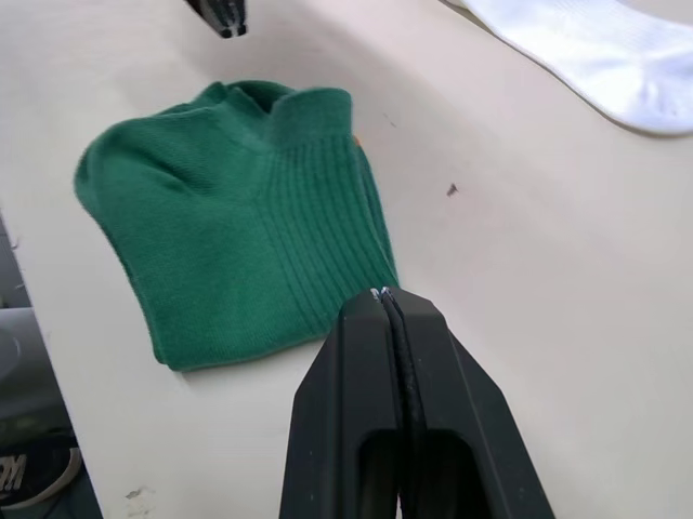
### How much extra distance from the camera does the spot at pixel <154, 17> have compared with the spot at pixel <252, 268>? Answer in centimetres.
9.3

### Compute the depth of the spot at pixel <126, 493> in camera coordinates. Answer in centimetres.
12.2

### Is the spot at pixel <681, 121> nearer to the camera than the spot at pixel <422, 188>, or the other way round?
spot at pixel <422, 188>

### Say the depth of the spot at pixel <541, 196>. Answer in centimetres.
17.8

### What depth would a depth sensor at the camera report for the spot at pixel <417, 131>? Answer in centimetres.
19.4

